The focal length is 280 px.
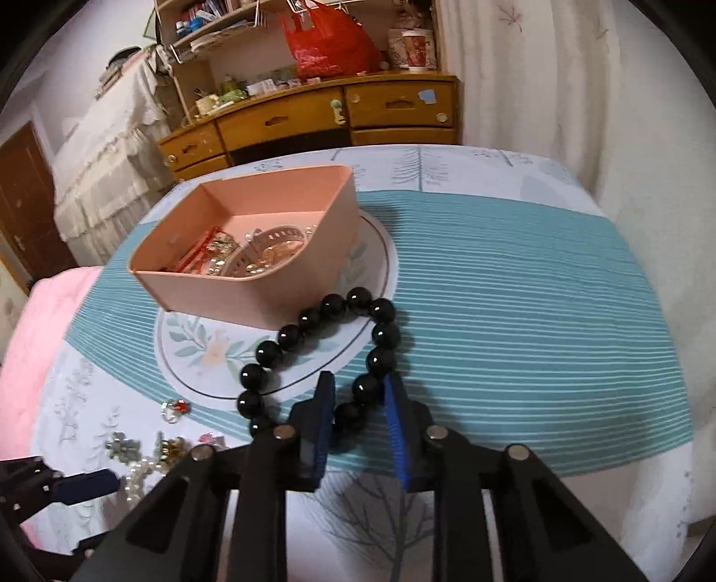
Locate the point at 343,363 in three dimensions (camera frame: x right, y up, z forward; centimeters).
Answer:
(-0.8, -2.9, 14.2)

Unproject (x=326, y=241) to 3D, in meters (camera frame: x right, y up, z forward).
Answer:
(-0.019, 0.039, 0.155)

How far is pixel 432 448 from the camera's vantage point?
2.84 inches

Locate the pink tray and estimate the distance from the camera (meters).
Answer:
[251, 305], 0.142 meters

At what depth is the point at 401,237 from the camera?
0.649 feet

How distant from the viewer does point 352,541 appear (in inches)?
3.39

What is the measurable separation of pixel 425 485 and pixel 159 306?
0.241 meters

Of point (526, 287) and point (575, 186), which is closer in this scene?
point (526, 287)

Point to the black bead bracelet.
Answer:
[322,349]

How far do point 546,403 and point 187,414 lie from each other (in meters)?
0.200

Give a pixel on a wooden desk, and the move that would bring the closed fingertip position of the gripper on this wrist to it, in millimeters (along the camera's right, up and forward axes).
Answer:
(313, 117), offset (-150, 658, 594)

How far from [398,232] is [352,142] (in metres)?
0.764

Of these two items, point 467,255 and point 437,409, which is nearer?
point 437,409

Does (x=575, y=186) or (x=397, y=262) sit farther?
(x=575, y=186)

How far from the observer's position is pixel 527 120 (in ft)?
1.130

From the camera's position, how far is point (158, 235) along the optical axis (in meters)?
0.195

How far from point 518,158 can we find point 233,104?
1.019m

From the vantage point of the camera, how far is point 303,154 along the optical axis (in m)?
0.345

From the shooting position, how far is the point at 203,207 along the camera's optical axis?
0.240 meters

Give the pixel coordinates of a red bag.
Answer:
[331, 43]

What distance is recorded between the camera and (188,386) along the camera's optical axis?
0.144 meters
